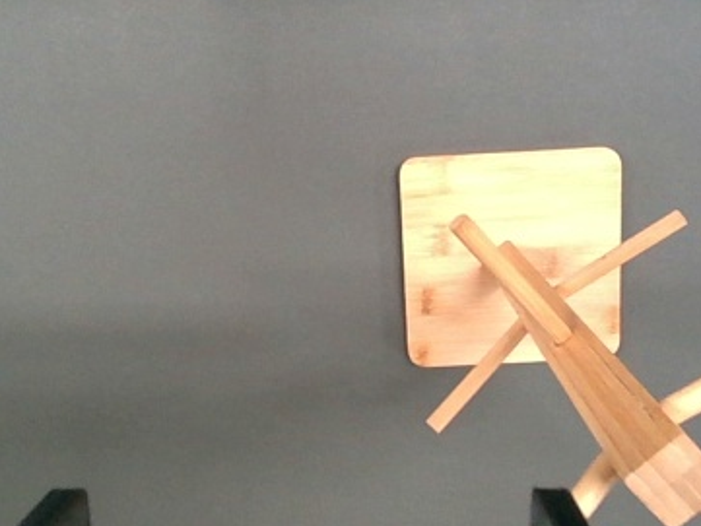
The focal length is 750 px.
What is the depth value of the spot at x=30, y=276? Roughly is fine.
It's about 59 centimetres away.
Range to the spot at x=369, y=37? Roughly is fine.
Roughly 54 centimetres from the viewpoint.
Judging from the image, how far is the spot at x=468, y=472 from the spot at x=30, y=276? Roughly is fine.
approx 38 centimetres
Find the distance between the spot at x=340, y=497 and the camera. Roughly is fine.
Approximately 62 centimetres.
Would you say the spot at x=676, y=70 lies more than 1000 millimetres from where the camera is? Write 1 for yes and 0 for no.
0
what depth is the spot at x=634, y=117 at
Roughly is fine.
It's roughly 55 centimetres from the lens.
